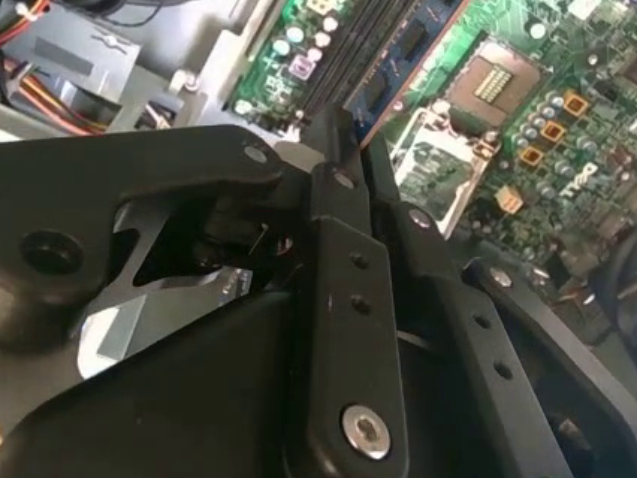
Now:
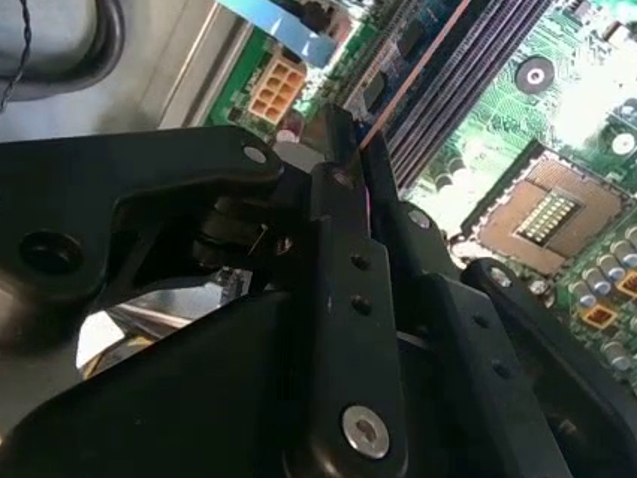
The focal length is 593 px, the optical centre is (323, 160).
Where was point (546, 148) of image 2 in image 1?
[490, 35]
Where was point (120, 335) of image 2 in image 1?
hidden
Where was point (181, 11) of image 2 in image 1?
out of view
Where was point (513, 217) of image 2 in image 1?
[471, 83]
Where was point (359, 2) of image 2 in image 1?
out of view
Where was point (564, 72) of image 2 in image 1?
out of view
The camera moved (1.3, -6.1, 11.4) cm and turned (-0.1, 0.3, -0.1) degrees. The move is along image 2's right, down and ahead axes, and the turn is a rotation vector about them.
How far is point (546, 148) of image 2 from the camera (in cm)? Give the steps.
In image 1: (490, 35)
Lens distortion: small
Without the rotation = (490, 35) rotated by (0.1, -0.3, 0.1) degrees = (487, 34)
Disparity in y = 34 − 148 = -114 px
Pixels from centre = 34 − 160 = -126 px
Depth = (focal length × move down − pixels from centre × move ahead) ÷ disparity = (593 × (-6.1) − (-126) × 11.4) ÷ (-114) = (-3617.3 − (-1436.4)) ÷ (-114) = -2180.9 ÷ (-114) = 19.1 cm
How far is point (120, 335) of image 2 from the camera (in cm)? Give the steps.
In image 1: hidden, so can't triangulate
Depth by eye ≈ 20.2 cm
